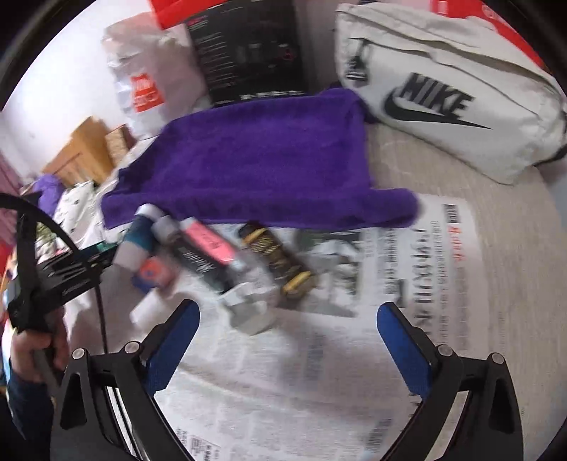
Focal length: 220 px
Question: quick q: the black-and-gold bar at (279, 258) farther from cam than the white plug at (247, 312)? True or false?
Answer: True.

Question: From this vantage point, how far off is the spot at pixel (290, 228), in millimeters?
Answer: 191 mm.

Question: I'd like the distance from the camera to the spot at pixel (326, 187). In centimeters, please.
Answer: 20.6 cm.

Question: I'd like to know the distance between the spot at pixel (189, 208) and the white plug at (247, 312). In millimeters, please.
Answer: 127 mm.

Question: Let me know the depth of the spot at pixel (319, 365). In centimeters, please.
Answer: 12.7 cm.

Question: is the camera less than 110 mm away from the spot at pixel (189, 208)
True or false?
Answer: False.

